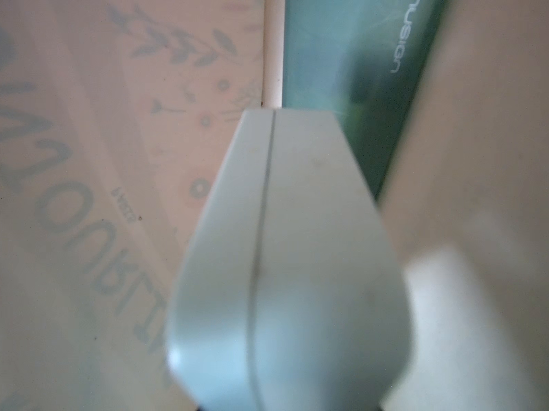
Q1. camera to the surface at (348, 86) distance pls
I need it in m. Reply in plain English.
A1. Along the camera's viewing axis, the surface at (348, 86) is 0.118 meters out.

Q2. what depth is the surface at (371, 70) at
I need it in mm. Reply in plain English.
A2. The distance between the lens and the surface at (371, 70) is 110 millimeters.

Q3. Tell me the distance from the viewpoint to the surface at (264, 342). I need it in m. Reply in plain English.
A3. The distance between the lens and the surface at (264, 342) is 0.043 meters.

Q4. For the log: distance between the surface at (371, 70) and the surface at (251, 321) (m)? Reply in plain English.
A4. The vector from the surface at (371, 70) to the surface at (251, 321) has a length of 0.117 meters.

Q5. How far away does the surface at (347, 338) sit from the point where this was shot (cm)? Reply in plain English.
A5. The estimated depth of the surface at (347, 338) from the camera is 4.3 centimeters.

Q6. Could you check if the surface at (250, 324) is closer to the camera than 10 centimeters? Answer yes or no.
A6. Yes.

